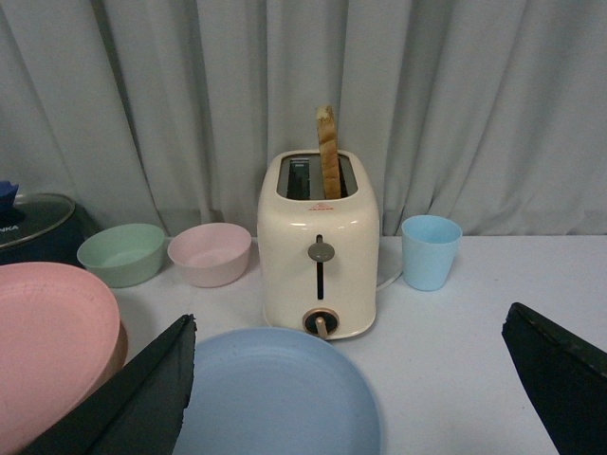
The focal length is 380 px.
Operator: closer one? the pink plate at pixel (47, 341) / the light blue plate at pixel (275, 393)
A) the pink plate
B) the light blue plate
Robot: B) the light blue plate
Operator: The blue cup at pixel (430, 250) width?
A) 2 inches
B) 1 inch
C) 3 inches
Robot: C) 3 inches
Operator: Can you tell how far the blue cup at pixel (430, 250) is from the camera?
A) 19 inches
B) 37 inches
Robot: A) 19 inches
Operator: For the log: distance between the pink plate at pixel (47, 341) and the blue cup at pixel (430, 250)?
A) 18 inches
B) 9 inches
Robot: A) 18 inches
Operator: What would the blue cup at pixel (430, 250) measure tip to tip?
A) 7 inches
B) 2 inches
C) 4 inches
D) 1 inch
Robot: C) 4 inches
